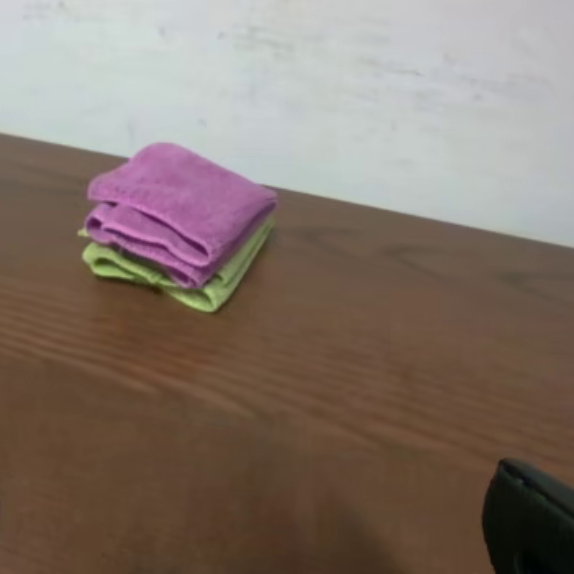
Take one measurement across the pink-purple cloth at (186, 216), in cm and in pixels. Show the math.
Actual size ≈ 11.7 cm
Edges: (105, 174), (240, 245)
Size in the image = sqrt((240 - 105)^2 + (245 - 174)^2) = 153 px
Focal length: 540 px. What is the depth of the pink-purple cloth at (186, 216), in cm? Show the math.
Distance = focal length * actual size / size in the image = 540 * 11.7 / 153 = 41.3 cm
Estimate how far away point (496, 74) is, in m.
0.54
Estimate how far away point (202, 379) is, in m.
0.34
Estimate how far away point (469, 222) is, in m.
0.62
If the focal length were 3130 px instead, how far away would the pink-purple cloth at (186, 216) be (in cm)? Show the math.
Distance = focal length * actual size / size in the image = 3130 * 11.7 / 153 = 239.4 cm
